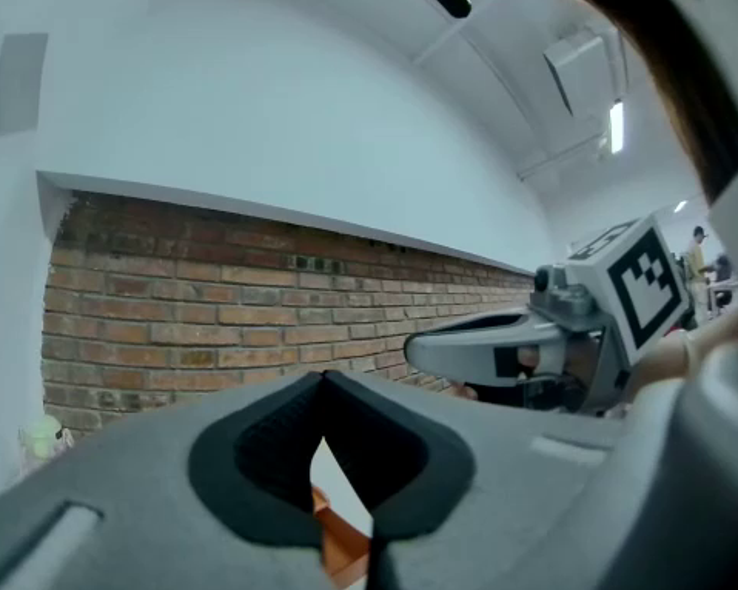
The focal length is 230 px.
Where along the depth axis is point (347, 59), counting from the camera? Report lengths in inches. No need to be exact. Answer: 33in
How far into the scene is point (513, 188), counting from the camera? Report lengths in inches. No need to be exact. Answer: 96in
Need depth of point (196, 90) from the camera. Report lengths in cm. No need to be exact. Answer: 38cm
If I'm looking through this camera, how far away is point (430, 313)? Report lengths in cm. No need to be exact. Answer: 116cm
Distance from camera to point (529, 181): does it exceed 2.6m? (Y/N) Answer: Y
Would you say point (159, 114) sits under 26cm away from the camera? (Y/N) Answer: N
